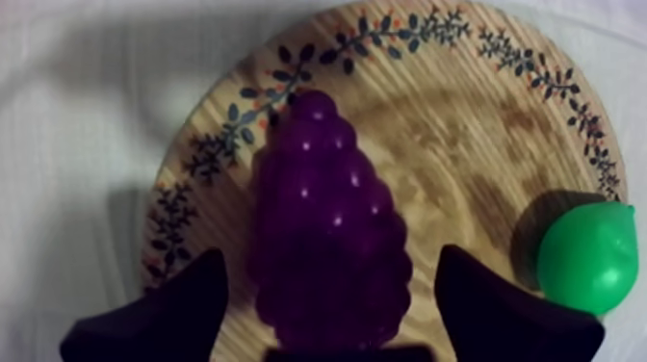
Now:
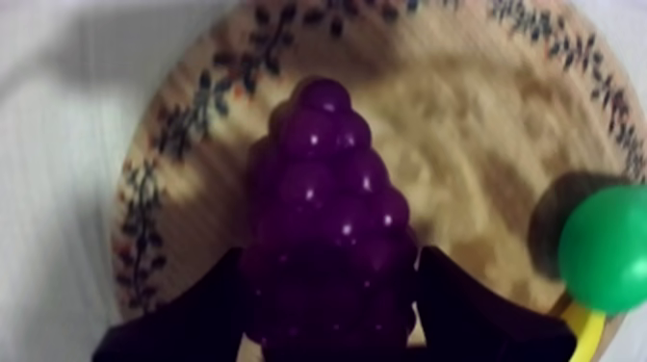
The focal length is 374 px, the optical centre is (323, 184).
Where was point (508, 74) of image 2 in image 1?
[494, 107]
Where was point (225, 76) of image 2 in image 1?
[251, 109]
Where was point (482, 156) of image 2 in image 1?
[470, 179]
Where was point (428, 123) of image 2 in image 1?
[424, 151]
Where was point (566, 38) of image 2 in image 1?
[546, 74]
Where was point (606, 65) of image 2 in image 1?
[582, 96]
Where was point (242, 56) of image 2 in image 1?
[266, 92]
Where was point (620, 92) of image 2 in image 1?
[594, 120]
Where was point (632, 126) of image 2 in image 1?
[605, 149]
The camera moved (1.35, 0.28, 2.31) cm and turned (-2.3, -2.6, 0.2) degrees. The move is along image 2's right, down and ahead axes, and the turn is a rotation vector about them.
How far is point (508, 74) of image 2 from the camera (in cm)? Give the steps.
Match in image 1: (494, 107)
Lens distortion: too large to triangulate
Estimated depth: about 15.7 cm
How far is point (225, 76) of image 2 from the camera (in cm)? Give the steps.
Match in image 1: (251, 109)
Lens distortion: small
With the camera's turn undone = (251, 109) rotated by (2.3, 2.6, -0.2) degrees = (268, 94)
Shift in x = 268 - 225 = 43 px
Pixels from centre = 268 - 323 = -55 px
Depth = (focal length * move right - pixels from centre * move ahead) / shift = (374 * 1.35 - (-55) * 2.31) / 43 = (504.9 - (-127.05)) / 43 = 631.95 / 43 = 14.7 cm
